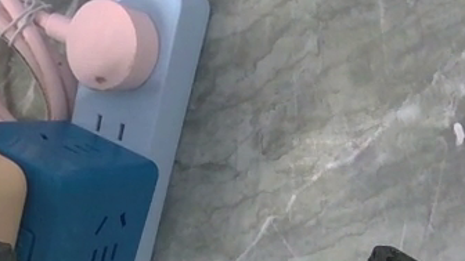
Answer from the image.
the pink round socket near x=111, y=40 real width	39 mm
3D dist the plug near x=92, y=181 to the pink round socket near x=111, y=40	57 mm
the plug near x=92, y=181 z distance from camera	217 mm
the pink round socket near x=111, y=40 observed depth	234 mm
